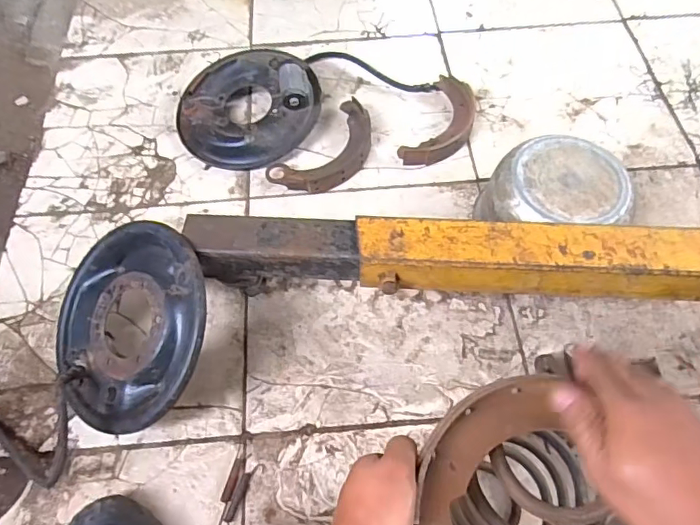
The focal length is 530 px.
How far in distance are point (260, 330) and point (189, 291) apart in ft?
0.566

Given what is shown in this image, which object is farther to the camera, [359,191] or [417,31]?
[417,31]

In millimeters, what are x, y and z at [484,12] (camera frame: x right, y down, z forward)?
(289, -534, 1127)

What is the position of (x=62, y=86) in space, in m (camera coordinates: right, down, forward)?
(-0.568, -0.346, 1.040)

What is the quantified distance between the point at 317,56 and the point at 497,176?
1.636 ft

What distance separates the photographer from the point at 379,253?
0.658 meters

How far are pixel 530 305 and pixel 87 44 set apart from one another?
1014 mm

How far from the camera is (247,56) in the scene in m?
0.982

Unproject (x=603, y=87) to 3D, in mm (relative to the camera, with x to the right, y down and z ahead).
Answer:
(493, -339, 1022)

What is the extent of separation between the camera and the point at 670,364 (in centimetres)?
75.6

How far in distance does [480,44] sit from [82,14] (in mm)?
856

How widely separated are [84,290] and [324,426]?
15.37 inches

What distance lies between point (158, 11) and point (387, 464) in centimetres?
114.2

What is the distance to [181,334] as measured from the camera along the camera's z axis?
655 millimetres

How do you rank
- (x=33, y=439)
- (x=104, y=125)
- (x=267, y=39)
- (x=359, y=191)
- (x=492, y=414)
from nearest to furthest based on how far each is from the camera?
1. (x=492, y=414)
2. (x=33, y=439)
3. (x=359, y=191)
4. (x=104, y=125)
5. (x=267, y=39)

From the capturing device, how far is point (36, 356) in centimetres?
78.2

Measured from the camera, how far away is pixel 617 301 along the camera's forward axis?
0.806 metres

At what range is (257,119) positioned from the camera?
0.996 meters

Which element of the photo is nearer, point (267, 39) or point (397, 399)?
point (397, 399)

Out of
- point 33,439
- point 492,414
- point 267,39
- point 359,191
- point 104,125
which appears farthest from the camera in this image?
point 267,39

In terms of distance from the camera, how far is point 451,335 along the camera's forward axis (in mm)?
783

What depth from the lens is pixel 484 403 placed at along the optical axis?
0.400 meters

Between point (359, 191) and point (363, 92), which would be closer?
point (359, 191)
